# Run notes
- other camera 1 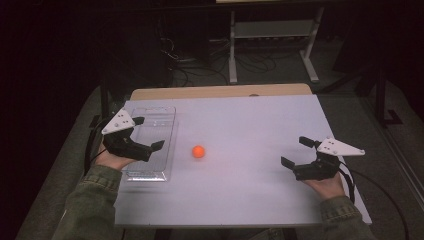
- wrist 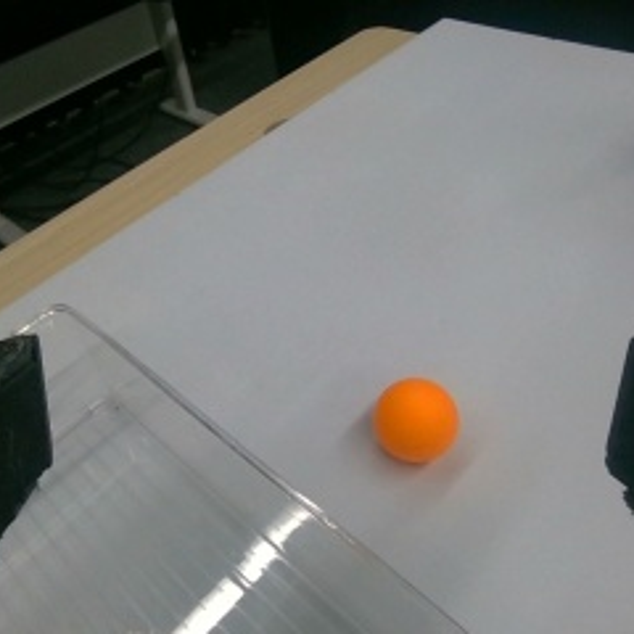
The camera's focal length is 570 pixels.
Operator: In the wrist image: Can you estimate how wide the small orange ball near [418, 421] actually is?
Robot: 3.9 cm
